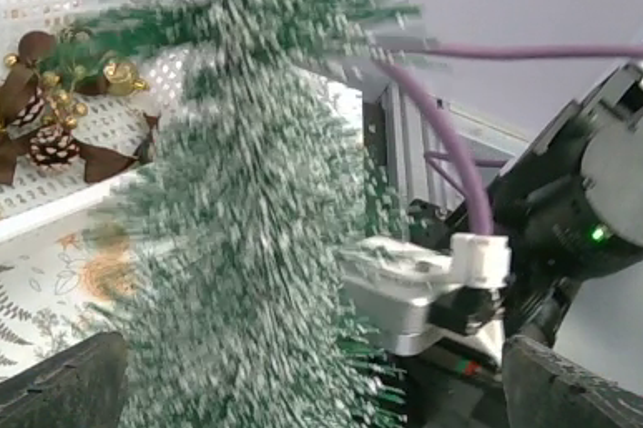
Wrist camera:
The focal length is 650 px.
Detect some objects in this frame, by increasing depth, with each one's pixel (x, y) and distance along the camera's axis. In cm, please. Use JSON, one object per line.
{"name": "pine cone", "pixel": [53, 148], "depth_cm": 52.9}
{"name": "pine cone", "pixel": [34, 108], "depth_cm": 53.4}
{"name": "brown ball ornament", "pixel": [34, 47], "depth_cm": 58.1}
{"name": "gold ball ornament", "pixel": [122, 77], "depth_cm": 61.4}

